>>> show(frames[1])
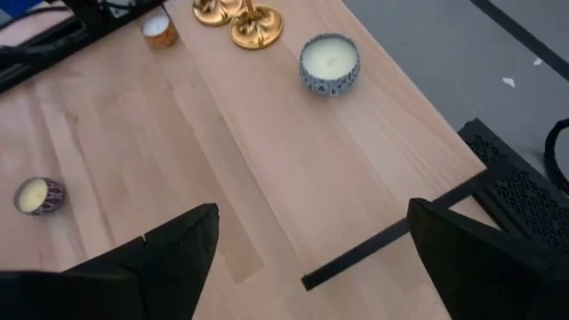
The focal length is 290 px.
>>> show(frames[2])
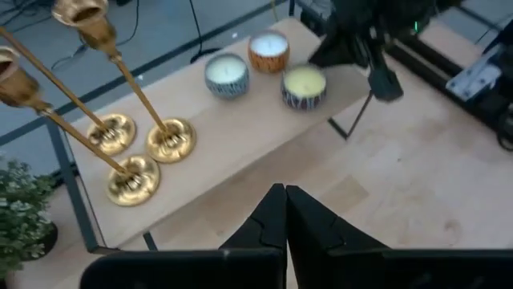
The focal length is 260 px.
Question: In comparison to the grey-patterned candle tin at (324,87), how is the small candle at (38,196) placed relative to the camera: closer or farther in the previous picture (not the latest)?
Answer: farther

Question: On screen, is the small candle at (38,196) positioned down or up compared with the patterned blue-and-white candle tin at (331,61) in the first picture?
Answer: down

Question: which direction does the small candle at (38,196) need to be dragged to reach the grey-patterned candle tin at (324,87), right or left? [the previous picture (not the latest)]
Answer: right

